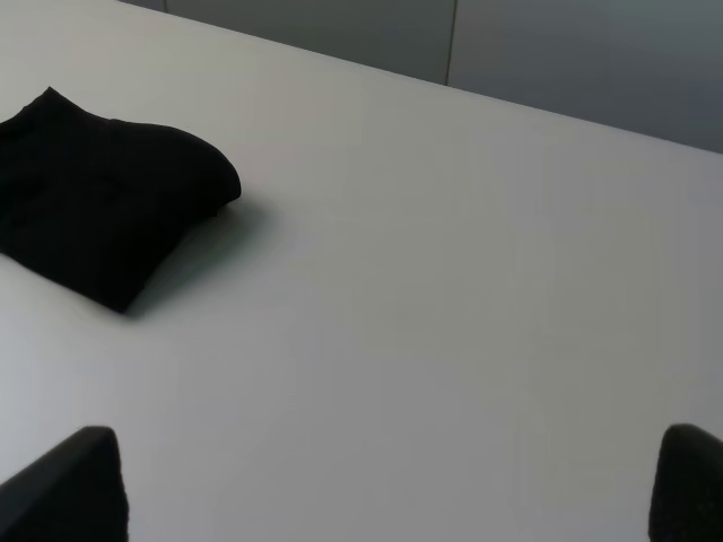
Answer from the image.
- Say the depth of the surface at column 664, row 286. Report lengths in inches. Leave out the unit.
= 19
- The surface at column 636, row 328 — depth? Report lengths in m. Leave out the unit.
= 0.46
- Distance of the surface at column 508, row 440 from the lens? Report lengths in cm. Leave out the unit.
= 41
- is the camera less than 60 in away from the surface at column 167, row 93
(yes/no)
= yes
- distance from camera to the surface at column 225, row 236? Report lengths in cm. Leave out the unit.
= 52
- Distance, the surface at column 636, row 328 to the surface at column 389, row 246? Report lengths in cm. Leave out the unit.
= 18
